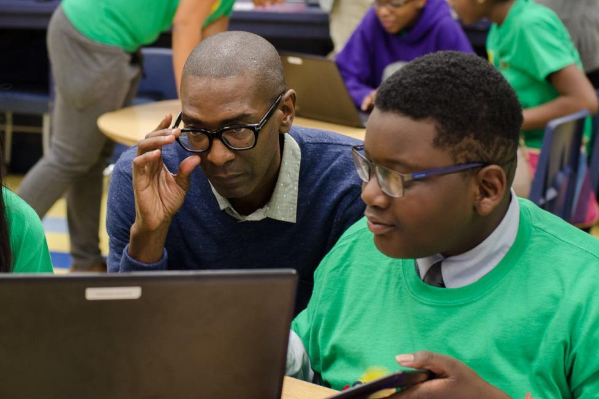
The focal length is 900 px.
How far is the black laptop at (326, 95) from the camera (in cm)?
269.9
